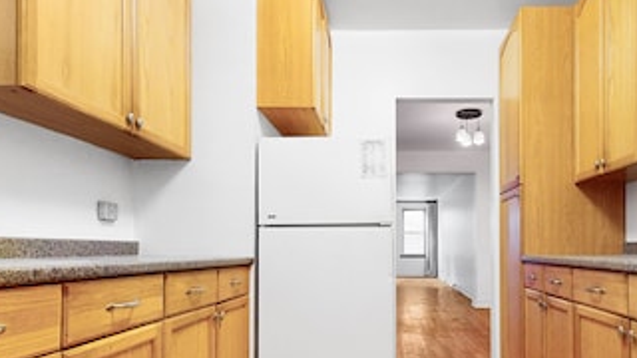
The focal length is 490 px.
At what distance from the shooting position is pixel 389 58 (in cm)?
349

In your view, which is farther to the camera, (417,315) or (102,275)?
(417,315)

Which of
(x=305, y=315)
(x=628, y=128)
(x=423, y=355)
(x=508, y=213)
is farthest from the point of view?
(x=423, y=355)

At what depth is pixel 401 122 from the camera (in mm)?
5659

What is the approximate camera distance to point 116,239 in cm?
240

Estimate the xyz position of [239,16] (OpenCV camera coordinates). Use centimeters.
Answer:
(-36, -78, 264)

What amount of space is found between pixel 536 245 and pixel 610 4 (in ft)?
3.96

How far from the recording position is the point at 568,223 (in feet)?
8.21

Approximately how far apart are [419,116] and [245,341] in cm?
374

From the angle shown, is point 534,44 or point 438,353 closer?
point 534,44

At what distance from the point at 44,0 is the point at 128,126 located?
19.3 inches

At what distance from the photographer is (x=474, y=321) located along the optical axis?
5.38 metres

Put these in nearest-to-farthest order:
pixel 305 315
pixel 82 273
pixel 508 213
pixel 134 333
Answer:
1. pixel 82 273
2. pixel 134 333
3. pixel 305 315
4. pixel 508 213

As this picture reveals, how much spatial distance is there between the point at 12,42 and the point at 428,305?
248 inches

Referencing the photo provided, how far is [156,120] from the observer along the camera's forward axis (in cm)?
220

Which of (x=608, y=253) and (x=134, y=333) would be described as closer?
(x=134, y=333)

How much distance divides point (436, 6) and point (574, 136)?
48.0 inches

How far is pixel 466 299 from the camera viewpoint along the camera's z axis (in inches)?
297

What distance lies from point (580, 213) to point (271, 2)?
6.54ft

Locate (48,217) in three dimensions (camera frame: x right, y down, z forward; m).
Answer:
(-0.98, 0.16, 1.98)

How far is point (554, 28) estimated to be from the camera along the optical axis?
2.73 m

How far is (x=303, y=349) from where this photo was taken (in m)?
2.32

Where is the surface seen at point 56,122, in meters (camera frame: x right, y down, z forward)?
(-0.90, -0.18, 1.92)
